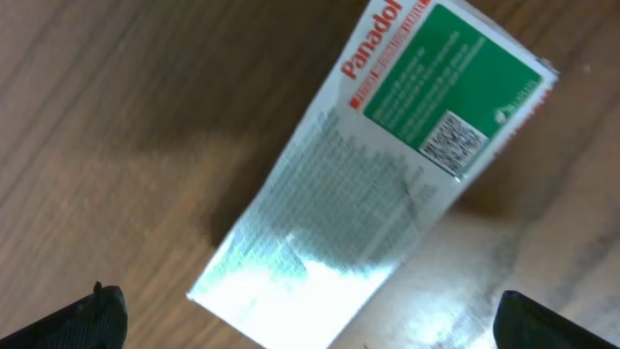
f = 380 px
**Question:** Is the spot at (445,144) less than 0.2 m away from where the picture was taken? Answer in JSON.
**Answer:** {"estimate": true}

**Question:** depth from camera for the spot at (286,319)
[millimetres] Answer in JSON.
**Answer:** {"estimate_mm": 123}

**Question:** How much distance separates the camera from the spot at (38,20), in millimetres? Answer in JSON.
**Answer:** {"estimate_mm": 155}

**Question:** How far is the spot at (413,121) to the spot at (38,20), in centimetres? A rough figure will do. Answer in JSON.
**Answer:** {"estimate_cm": 16}

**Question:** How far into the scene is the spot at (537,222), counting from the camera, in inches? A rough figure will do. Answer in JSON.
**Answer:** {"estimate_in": 5}

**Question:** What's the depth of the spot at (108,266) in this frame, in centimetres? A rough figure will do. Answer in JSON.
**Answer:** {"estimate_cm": 17}

